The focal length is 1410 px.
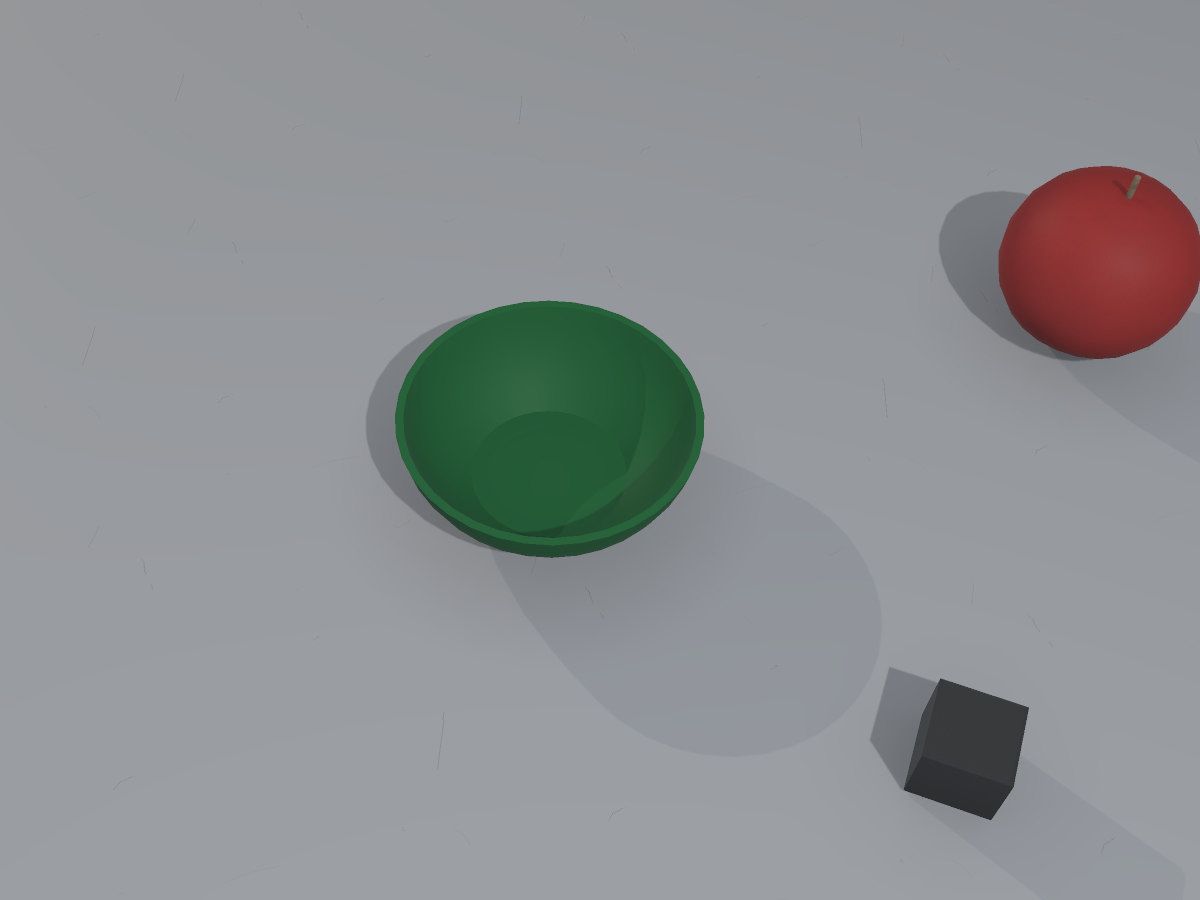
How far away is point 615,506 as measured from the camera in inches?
20.83

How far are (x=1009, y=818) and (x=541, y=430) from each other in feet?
0.72

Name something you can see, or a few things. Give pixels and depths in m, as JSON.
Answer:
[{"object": "bowl", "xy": [549, 427], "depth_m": 0.550}]

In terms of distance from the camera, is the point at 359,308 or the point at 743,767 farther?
the point at 359,308

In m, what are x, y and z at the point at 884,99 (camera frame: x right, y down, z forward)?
(0.138, -0.170, 0.683)

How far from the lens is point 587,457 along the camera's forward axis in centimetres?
54.2

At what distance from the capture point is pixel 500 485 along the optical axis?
533mm

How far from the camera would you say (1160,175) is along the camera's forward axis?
65.9 cm

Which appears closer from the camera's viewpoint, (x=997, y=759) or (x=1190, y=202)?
(x=997, y=759)

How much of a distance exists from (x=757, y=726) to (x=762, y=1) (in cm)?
40.7

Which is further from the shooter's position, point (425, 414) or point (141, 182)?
point (141, 182)

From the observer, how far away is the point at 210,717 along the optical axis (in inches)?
18.74

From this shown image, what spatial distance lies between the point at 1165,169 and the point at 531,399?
13.02 inches

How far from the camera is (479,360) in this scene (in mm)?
544

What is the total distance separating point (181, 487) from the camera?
53.1 cm

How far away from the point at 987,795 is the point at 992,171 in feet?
1.05

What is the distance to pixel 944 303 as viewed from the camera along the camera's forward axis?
0.60m

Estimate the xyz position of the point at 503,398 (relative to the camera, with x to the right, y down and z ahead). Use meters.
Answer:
(-0.038, -0.020, 0.551)
